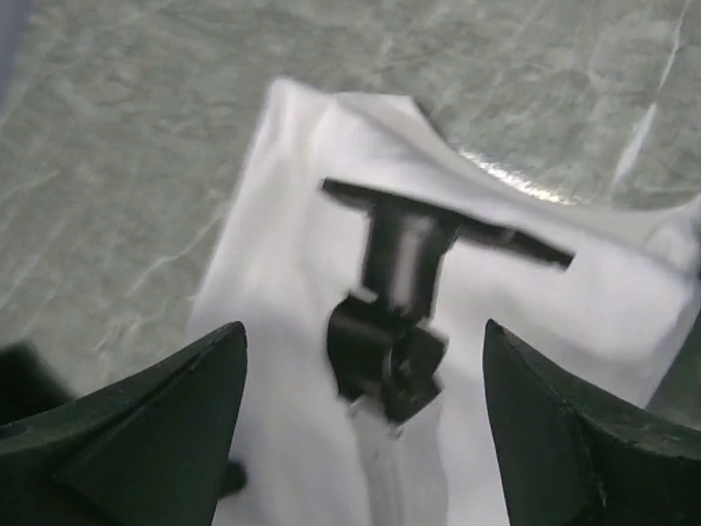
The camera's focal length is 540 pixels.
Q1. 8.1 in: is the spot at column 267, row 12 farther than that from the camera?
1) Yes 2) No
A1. 1) Yes

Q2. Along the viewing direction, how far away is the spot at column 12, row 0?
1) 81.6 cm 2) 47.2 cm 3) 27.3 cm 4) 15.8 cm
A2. 2) 47.2 cm

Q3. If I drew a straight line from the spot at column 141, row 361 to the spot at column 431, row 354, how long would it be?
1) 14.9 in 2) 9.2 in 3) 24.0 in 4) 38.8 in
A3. 2) 9.2 in

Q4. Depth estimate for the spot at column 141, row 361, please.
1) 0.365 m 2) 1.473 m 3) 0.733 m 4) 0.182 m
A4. 1) 0.365 m

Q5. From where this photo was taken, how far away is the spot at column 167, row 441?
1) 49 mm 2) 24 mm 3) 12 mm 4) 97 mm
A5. 4) 97 mm

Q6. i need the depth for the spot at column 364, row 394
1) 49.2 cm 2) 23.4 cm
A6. 2) 23.4 cm

